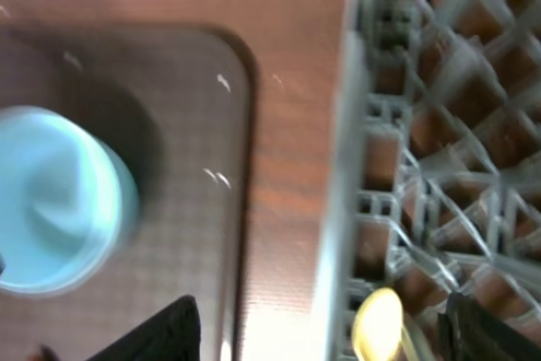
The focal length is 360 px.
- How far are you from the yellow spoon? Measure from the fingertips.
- 14.7 cm
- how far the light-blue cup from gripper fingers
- 28.4 cm
